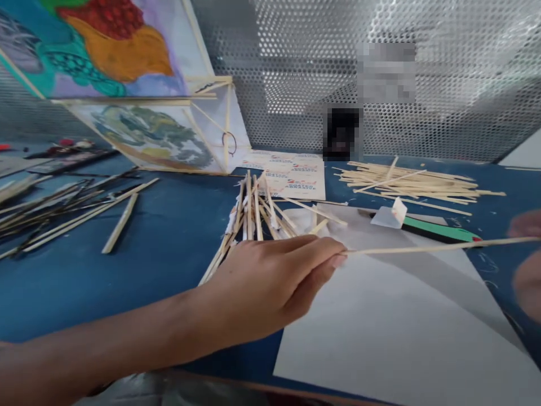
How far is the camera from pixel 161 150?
40.5 cm

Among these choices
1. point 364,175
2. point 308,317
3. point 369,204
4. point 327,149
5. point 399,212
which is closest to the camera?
point 308,317

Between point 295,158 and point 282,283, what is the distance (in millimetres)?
471

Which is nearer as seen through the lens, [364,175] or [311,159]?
[364,175]

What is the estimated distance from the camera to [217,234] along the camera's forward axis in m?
0.295

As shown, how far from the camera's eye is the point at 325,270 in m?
0.126

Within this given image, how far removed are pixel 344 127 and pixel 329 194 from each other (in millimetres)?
302

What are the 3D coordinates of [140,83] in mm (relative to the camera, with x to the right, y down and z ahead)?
(-175, -218, 276)

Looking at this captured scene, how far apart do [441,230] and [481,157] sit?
1.499ft

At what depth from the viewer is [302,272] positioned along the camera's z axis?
115mm

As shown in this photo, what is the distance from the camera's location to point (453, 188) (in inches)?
12.74

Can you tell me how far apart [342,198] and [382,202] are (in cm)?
8.1

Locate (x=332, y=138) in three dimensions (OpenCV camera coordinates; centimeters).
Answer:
(17.1, -23.7, 45.9)

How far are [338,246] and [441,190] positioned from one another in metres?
0.382

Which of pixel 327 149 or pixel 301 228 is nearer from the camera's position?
pixel 301 228

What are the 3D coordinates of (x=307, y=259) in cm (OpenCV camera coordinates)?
(2.6, 5.1, 11.7)

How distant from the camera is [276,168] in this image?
46.1 cm

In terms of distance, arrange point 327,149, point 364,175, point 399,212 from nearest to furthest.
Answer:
1. point 399,212
2. point 364,175
3. point 327,149

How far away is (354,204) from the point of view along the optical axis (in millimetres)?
319

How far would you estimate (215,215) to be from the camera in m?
0.338

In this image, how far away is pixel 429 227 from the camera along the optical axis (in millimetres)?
235

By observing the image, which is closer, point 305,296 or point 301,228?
point 305,296

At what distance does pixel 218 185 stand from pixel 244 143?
0.747 ft
